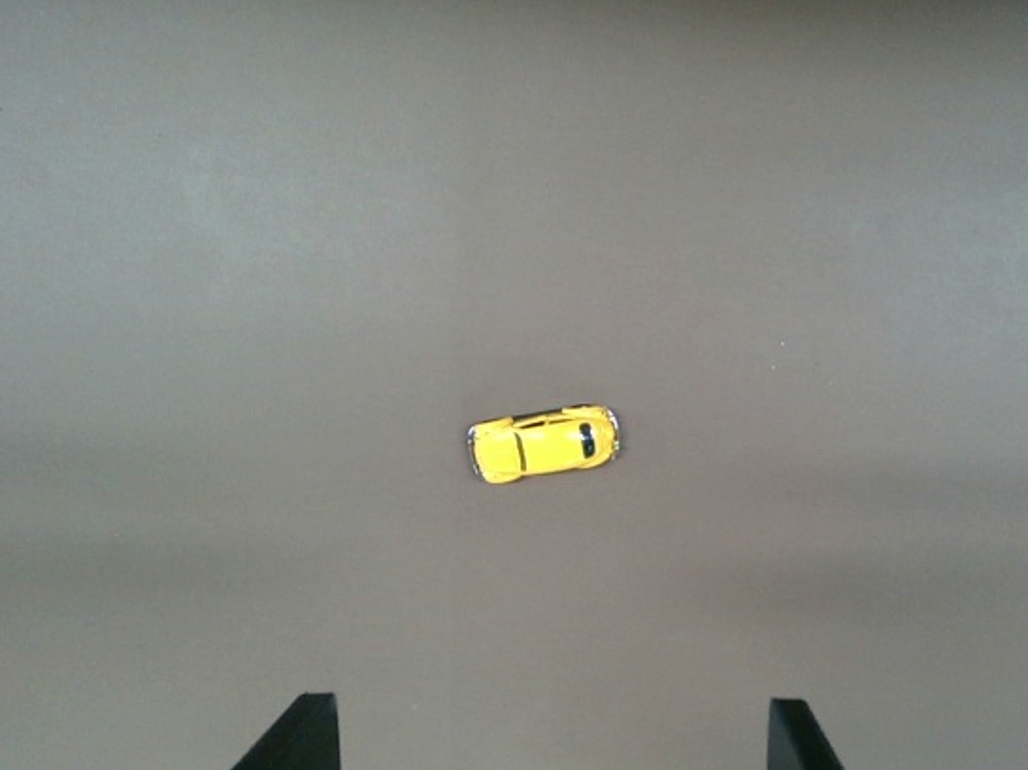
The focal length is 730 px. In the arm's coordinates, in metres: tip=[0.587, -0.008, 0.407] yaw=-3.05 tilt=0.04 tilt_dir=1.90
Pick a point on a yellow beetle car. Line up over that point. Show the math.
Yellow beetle car: pixel (576, 436)
Going straight down, the gripper lands at: (583, 449)
Gap right in the picture ≈ -0.005 m
Gap up in the picture ≈ 0.010 m
Picture right, in the arm's axes = (cos(yaw), sin(yaw)) = (cos(-3.05), sin(-3.05)) = (-0.996, -0.091)
Picture up, in the arm's axes = (-sin(yaw), cos(yaw)) = (0.091, -0.996)
Move = gap right × picture right + gap up × picture up = -0.005 × (-0.996, -0.091) + 0.010 × (0.091, -0.996) = (0.006, -0.010) m
Goal = tip + move = (0.587, -0.008) + (0.006, -0.010) = (0.593, -0.018) m
Length of the move = √(0.006² + (-0.010)²) = 0.012 m
Lined up to begin with (within 0.02 m)? 0.012 < 0.02, so yes
